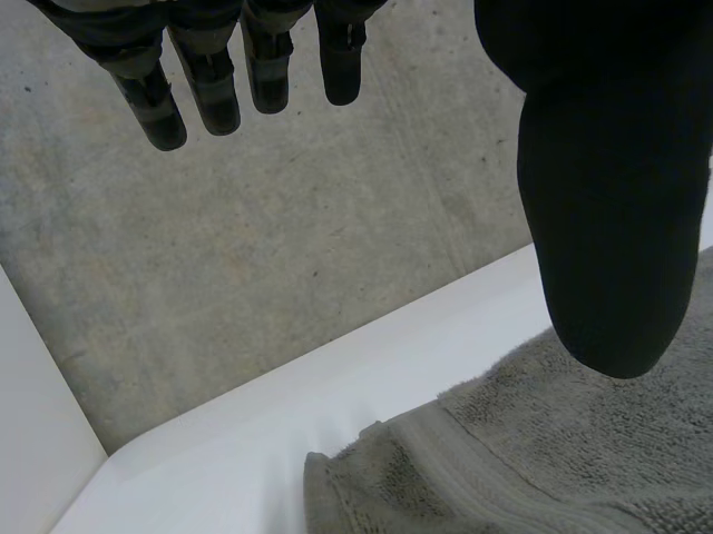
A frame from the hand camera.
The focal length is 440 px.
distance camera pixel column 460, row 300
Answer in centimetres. I'd estimate 56.9 centimetres.
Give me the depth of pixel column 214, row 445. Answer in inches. 18.0 inches from the camera.
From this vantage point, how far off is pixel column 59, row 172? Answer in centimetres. 56.3 centimetres from the camera.
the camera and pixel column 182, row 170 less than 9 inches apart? no
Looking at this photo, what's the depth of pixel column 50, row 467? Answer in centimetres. Depth: 46.8 centimetres.
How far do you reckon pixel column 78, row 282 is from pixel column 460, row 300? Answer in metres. Just about 0.504 metres.
